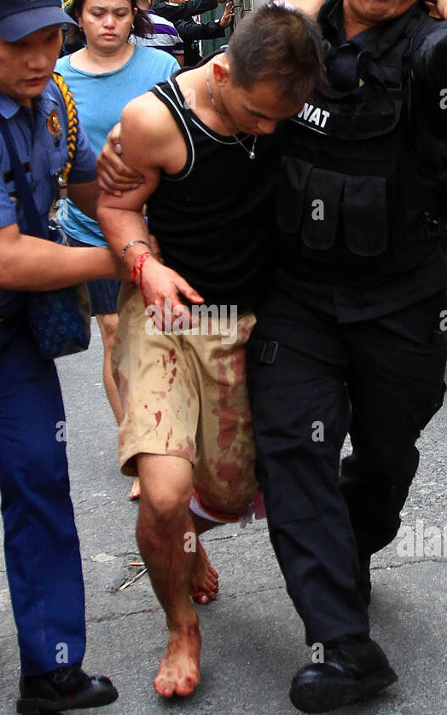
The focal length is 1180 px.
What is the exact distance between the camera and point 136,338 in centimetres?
304

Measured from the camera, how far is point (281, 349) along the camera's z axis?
300cm

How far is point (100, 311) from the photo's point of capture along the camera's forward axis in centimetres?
443

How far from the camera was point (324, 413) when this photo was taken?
2.96 meters

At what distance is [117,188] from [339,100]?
1.90 ft

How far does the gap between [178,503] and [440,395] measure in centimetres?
77

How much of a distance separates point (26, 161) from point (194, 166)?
16.4 inches

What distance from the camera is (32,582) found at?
2.98 m

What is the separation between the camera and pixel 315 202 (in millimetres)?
2832

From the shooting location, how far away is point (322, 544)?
114 inches

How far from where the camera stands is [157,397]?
2951mm

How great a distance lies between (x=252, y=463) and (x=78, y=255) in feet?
2.54

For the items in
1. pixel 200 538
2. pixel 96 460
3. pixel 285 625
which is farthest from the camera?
pixel 96 460

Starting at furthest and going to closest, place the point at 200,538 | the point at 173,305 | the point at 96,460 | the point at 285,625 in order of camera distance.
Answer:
the point at 96,460 → the point at 200,538 → the point at 285,625 → the point at 173,305

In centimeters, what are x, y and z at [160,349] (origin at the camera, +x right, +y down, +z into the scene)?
(-16, -2, 300)

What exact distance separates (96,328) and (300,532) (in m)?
5.18

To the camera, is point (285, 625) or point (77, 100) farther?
point (77, 100)

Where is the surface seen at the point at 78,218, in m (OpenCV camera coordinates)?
(-0.56, -0.54, 4.53)

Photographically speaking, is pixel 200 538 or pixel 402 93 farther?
pixel 200 538

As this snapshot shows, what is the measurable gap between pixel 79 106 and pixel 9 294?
171 cm

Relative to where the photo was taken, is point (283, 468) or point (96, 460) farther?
point (96, 460)

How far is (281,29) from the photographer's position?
2.63 meters

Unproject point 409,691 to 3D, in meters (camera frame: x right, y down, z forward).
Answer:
(0.48, 0.87, 3.06)
